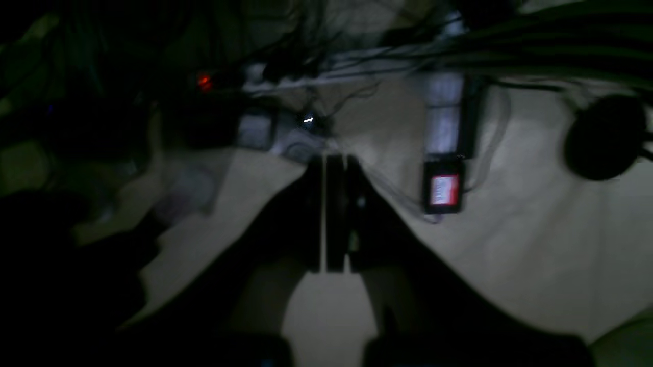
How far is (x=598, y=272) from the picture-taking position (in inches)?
14.29
